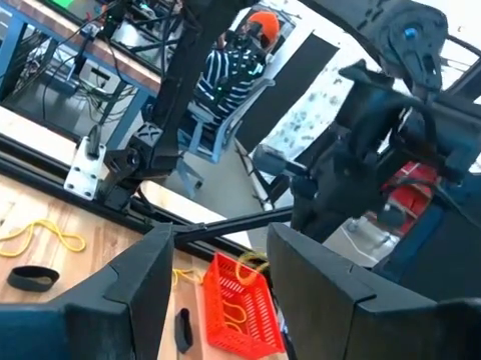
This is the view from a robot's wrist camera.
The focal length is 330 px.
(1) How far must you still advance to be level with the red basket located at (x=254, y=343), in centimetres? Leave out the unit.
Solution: 25.2
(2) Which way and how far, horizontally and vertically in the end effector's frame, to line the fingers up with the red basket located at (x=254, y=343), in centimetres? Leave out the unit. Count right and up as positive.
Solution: [7.2, -31.1]
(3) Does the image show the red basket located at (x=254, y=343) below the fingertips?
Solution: yes
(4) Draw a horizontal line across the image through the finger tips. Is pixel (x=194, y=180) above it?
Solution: yes
